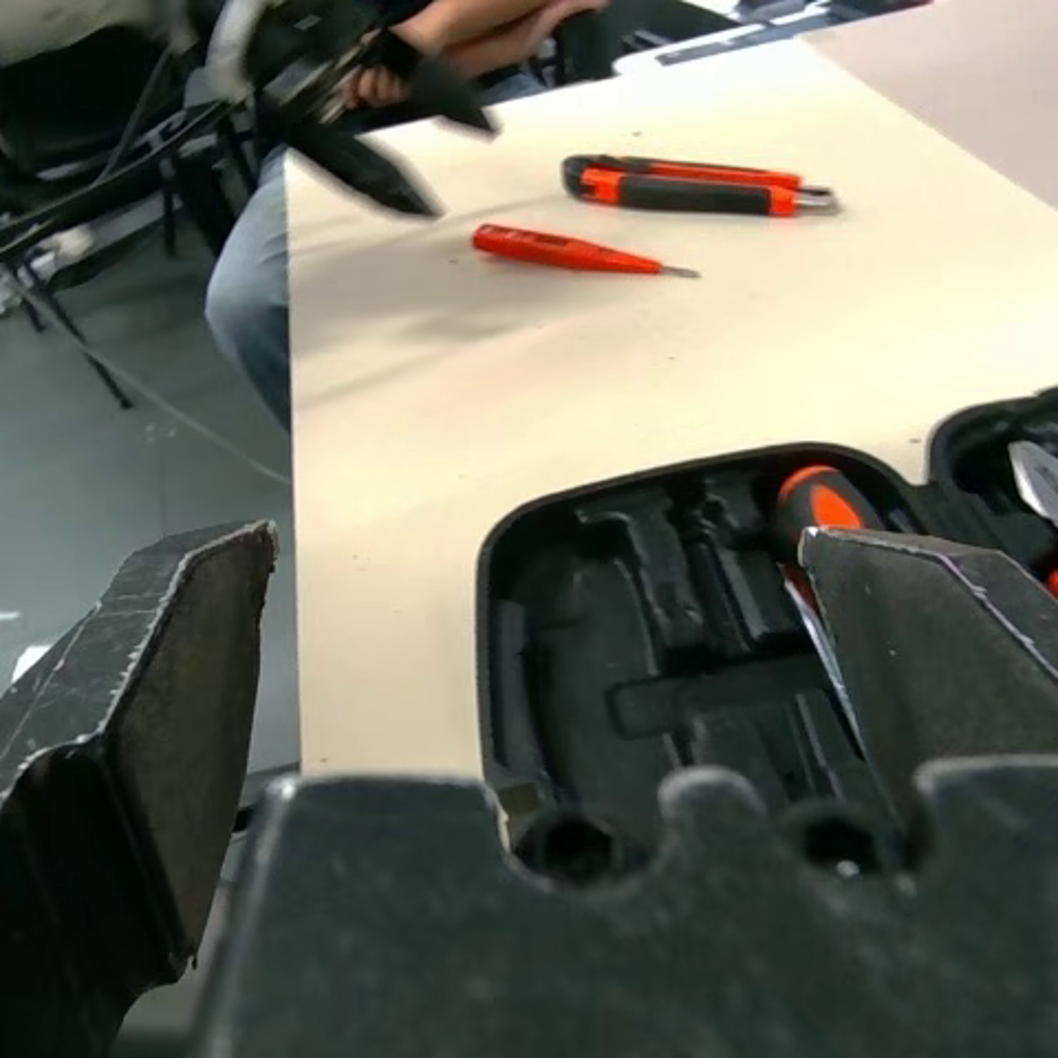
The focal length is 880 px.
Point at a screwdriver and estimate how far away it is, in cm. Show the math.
Location: (516, 243)
Endpoints: (475, 237), (697, 274)
Size in the image = √((697 - 475)² + (274 - 237)²) = 225 px
Physical size ≈ 11.9 cm
Depth = focal length · physical size / size in the image = 880 · 11.9 / 225 = 46.5 cm
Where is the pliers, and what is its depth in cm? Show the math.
Location: (594, 177)
Endpoints: (562, 176), (836, 199)
Size in the image = √((836 - 562)² + (199 - 176)²) = 275 px
Physical size ≈ 15.1 cm
Depth = focal length · physical size / size in the image = 880 · 15.1 / 275 = 48.3 cm
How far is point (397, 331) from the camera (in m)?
0.439
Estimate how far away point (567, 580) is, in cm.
29.2
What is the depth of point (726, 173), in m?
0.472
